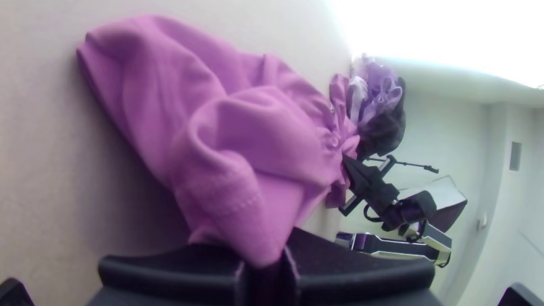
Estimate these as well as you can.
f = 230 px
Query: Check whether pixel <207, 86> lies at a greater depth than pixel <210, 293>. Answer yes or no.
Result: Yes
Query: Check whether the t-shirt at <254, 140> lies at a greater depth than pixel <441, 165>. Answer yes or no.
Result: No
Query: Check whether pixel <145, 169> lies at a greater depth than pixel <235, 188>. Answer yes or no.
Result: Yes
